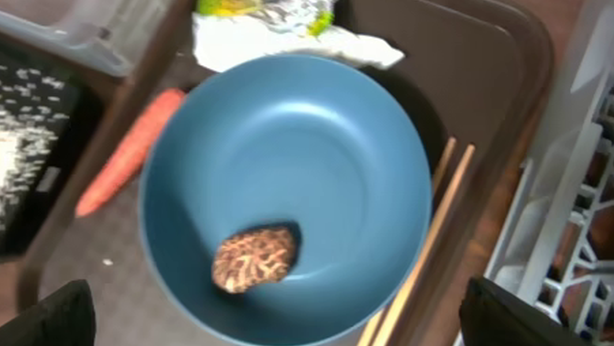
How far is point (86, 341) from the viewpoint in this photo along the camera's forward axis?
0.305 ft

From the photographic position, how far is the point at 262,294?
0.325 meters

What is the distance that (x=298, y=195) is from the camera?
343mm

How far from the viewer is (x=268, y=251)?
1.030 feet

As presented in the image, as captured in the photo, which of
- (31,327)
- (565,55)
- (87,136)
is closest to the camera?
(31,327)

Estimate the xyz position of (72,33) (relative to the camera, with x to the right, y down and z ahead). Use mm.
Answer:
(-173, -103, 313)

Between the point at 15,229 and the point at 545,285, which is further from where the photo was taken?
the point at 15,229

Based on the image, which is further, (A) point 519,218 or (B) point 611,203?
(B) point 611,203

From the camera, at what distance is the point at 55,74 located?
0.413 meters

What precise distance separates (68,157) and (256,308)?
0.212 metres

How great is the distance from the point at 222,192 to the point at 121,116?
0.124 metres

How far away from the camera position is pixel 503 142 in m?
0.326

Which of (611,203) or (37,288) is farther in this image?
(37,288)

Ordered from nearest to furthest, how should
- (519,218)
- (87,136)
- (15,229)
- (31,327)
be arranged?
(31,327), (519,218), (15,229), (87,136)

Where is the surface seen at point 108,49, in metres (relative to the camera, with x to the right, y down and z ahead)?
(-0.166, -0.103, 0.355)

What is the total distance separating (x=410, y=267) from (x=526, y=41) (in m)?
0.200

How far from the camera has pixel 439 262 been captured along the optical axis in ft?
1.028

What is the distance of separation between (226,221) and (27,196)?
17.0 cm

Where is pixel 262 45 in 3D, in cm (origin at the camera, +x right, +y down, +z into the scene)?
(-3.7, -10.4, 35.6)

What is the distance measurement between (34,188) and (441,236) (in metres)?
0.327

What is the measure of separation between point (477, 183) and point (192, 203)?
0.214 meters

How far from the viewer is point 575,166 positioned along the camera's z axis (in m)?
0.225

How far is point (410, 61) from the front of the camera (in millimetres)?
354
